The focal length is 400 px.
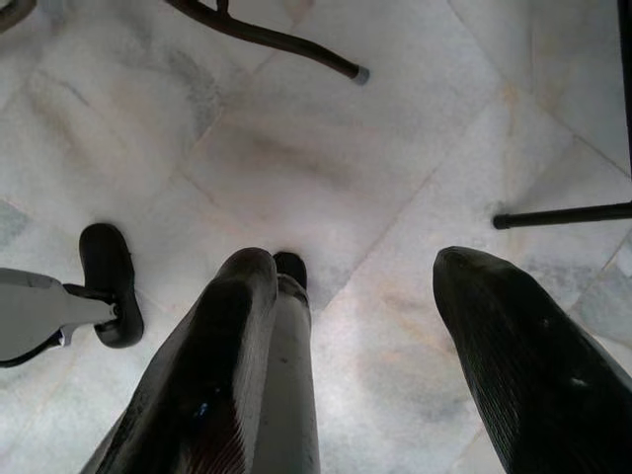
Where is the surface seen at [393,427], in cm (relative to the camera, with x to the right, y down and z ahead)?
(12.4, 30.8, 63.7)

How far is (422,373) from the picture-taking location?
63.6 cm

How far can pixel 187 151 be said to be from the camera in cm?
62.8

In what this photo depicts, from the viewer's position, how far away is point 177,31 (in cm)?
62.8

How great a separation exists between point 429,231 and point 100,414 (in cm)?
59.6

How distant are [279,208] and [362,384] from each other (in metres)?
0.308

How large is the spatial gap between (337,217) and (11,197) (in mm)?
513

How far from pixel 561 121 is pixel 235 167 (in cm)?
53.1

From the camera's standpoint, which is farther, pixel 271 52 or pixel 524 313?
pixel 271 52

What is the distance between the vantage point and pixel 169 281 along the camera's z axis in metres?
0.628

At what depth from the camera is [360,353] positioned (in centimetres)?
63.4

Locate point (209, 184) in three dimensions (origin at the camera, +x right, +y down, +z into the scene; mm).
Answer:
(-167, -79, 628)

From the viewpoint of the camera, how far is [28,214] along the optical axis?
0.625 metres

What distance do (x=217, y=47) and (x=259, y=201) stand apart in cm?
25.3

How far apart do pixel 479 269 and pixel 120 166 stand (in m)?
0.653

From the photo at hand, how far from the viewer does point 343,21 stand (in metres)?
0.635

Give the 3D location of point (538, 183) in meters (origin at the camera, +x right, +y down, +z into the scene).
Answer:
(0.361, -0.083, 0.643)

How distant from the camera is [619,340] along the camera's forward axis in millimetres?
651

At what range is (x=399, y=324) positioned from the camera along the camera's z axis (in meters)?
0.634

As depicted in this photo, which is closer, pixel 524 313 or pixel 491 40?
pixel 524 313

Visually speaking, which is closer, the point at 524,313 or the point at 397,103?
the point at 524,313
